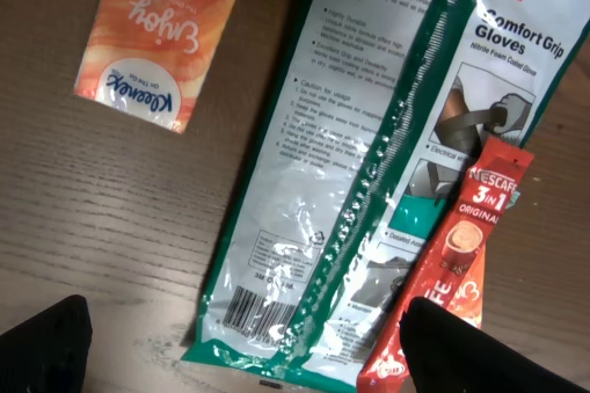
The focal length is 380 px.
Q: In the approach direction, what's the distance between the fingertips and the teal packet seen at <321, 242> in centimeters? A rough figure will do.
A: Around 10 centimeters
Q: does the gripper's pointing line pass within 4 centimeters of the teal packet seen at <321, 242>
A: Nope
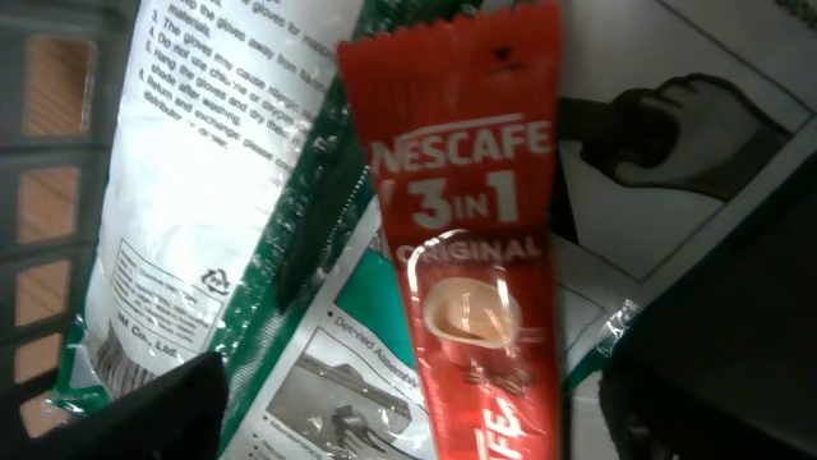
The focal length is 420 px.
Q: does the gripper's pointing line pass within 4 centimeters of the packet seen at <449, 82>
A: Nope
